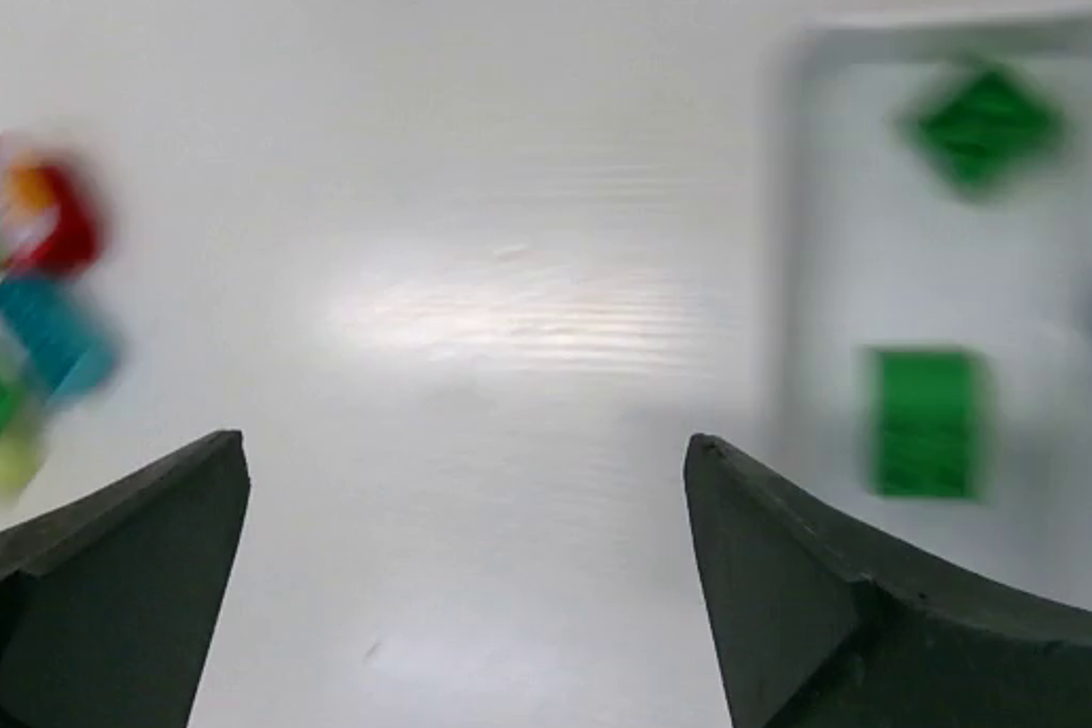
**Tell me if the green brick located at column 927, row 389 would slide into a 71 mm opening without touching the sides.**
yep

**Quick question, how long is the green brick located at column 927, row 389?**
47 mm

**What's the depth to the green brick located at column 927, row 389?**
265 mm

